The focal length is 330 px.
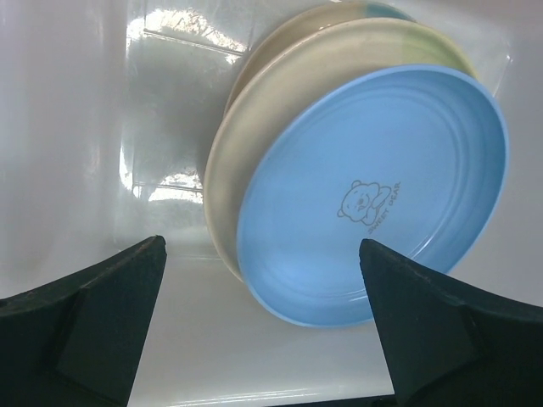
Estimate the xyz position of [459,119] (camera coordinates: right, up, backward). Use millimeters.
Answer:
(130, 58, -220)

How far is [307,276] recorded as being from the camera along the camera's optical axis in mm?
248

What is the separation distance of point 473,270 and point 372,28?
0.255 m

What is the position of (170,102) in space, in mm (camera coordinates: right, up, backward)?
(-70, 78, -247)

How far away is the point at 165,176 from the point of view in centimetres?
26.6

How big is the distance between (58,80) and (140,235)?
0.420 ft

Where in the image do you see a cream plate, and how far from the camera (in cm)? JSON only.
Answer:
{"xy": [255, 144], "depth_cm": 19.5}

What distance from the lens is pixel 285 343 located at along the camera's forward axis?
243 mm

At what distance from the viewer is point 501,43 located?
11.45 inches

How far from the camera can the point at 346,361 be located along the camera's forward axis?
0.240 metres

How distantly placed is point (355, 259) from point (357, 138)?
0.098 m

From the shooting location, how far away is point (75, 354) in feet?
0.265

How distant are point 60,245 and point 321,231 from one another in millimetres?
209

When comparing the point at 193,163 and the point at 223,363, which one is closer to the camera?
the point at 223,363

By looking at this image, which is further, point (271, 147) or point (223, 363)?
point (223, 363)

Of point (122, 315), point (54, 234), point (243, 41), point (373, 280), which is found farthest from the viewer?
point (54, 234)

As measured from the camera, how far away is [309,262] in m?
0.245

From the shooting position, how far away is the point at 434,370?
84mm

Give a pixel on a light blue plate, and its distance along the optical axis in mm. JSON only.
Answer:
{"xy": [373, 195], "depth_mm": 239}
